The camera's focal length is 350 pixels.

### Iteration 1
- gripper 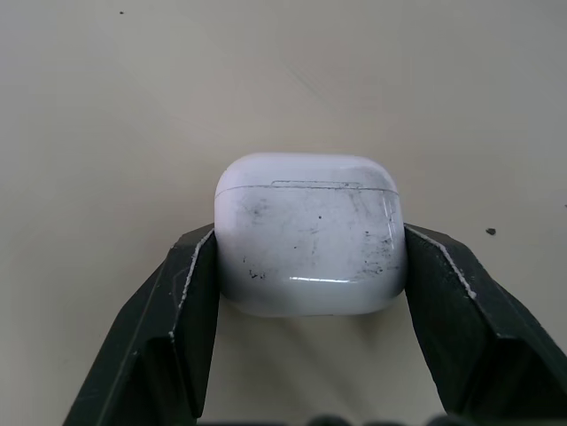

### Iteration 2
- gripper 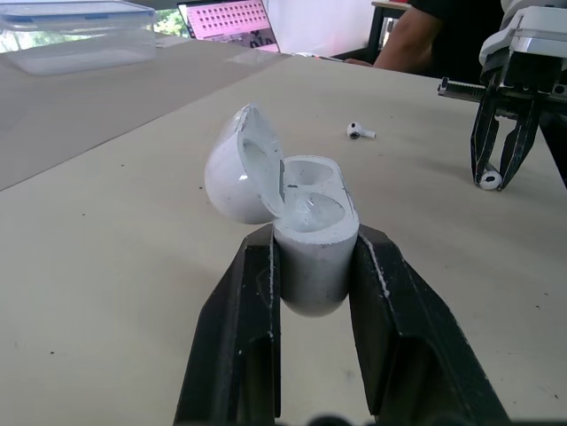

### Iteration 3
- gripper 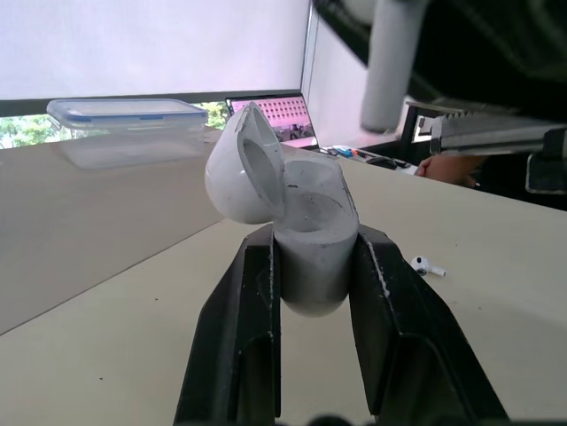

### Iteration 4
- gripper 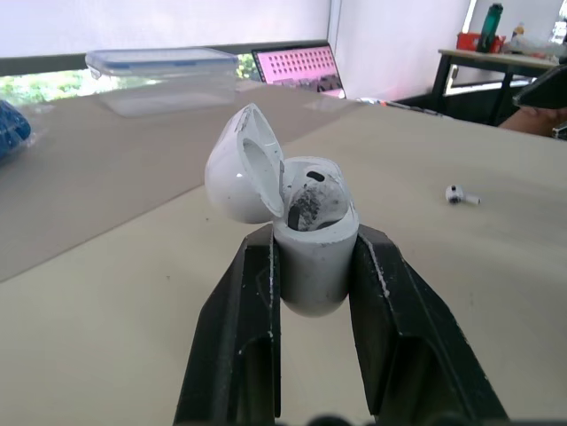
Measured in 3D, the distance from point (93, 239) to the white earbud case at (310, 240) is 204 millimetres.
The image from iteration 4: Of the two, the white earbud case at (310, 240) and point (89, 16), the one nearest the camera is the white earbud case at (310, 240).
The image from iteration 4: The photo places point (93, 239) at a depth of 230 millimetres.
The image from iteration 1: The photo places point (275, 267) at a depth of 82 millimetres.
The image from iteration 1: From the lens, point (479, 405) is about 65 millimetres away.
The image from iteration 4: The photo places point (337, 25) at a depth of 1261 millimetres.
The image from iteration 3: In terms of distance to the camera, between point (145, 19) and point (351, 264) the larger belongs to point (145, 19).
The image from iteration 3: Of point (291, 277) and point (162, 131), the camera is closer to point (291, 277).
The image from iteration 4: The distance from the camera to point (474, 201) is 307 millimetres.
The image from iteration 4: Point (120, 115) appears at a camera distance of 465 millimetres.
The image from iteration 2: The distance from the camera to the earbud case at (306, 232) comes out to 76 millimetres.
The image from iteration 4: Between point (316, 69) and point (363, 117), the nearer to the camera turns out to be point (363, 117).
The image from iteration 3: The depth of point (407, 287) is 67 millimetres.
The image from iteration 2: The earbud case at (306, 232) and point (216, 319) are 26 millimetres apart.
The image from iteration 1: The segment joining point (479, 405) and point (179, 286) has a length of 61 millimetres.
